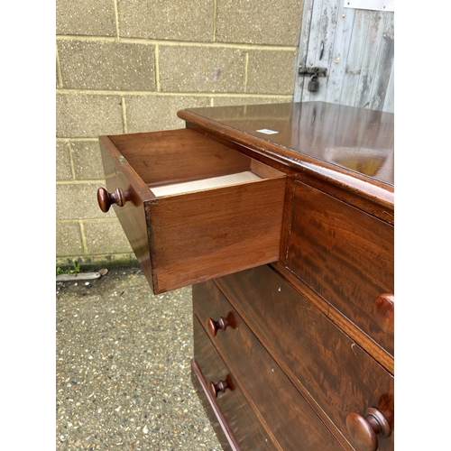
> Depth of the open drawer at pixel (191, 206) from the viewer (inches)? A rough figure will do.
Somewhere near 40 in.
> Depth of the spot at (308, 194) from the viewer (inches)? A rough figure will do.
Somewhere near 42 in.
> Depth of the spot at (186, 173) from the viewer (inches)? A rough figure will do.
Somewhere near 58 in.
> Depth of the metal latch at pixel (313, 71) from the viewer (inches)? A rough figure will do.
Somewhere near 98 in.
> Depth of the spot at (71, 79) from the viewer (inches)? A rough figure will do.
Somewhere near 94 in.
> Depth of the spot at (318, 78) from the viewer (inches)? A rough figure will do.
Somewhere near 99 in.
